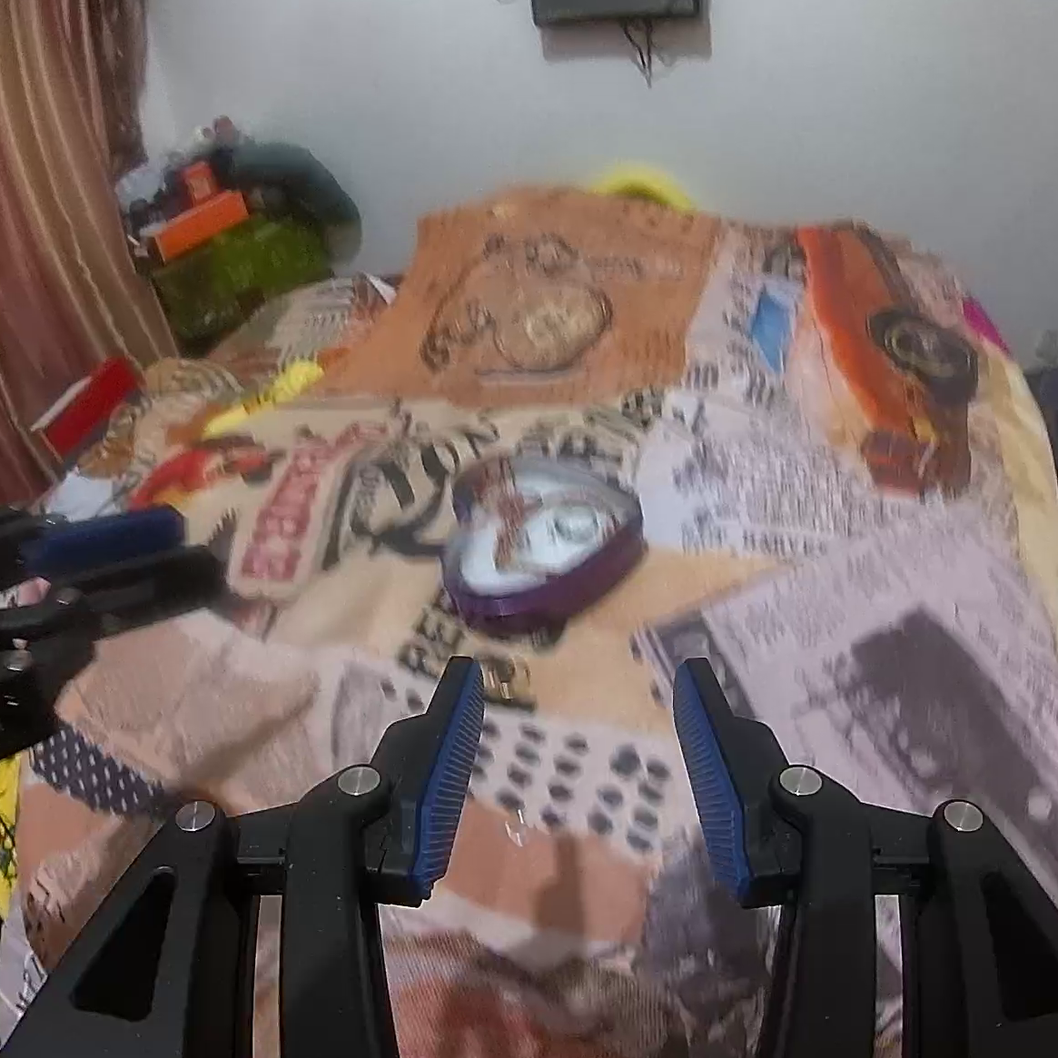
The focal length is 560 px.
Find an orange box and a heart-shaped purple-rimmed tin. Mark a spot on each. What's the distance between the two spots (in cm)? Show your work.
Orange box: at (223, 209), depth ~ 111.5 cm
Heart-shaped purple-rimmed tin: at (541, 607), depth ~ 25.1 cm
Gap across the image ~ 130.9 cm
Depth gap = 111.5 - 25.1 = 86.4 cm
Straight-line distance = sqrt(gap across the image**2 + depth gap**2) = sqrt(130.9**2 + 86.4**2) = 156.8 cm
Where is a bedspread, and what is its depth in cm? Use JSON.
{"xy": [824, 430], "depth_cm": 45.3}
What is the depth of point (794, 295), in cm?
60.2
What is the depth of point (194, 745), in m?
0.221
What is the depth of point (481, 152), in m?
1.254
